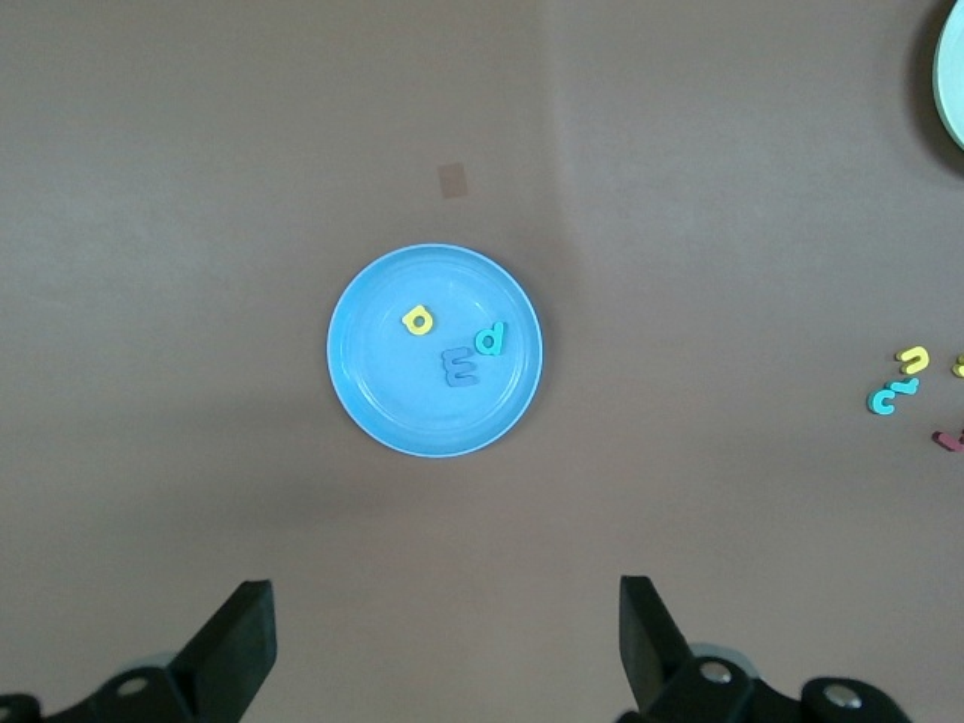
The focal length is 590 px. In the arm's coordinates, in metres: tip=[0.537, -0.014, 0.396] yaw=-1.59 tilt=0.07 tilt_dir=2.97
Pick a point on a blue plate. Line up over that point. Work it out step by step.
Blue plate: at (437, 377)
Where the gripper would land: (480, 369)
Error right in the picture ≈ -0.041 m
Error up in the picture ≈ -0.007 m
Picture right, in the arm's axes = (cos(yaw), sin(yaw)) = (cos(-1.59), sin(-1.59)) = (-0.019, -1.000)
Picture up, in the arm's axes = (-sin(yaw), cos(yaw)) = (1.000, -0.019)
Move = error right × picture right + error up × picture up = -0.041 × (-0.019, -1.000) + (-0.007) × (1.000, -0.019) = (-0.006, 0.041) m
New position = tip + move = (0.537, -0.014) + (-0.006, 0.041) = (0.531, 0.027) m
Length of the move = √((-0.006)² + 0.041²) = 0.041 m
Already lined up (within 0.02 m)? 0.041 ≥ 0.02, so no
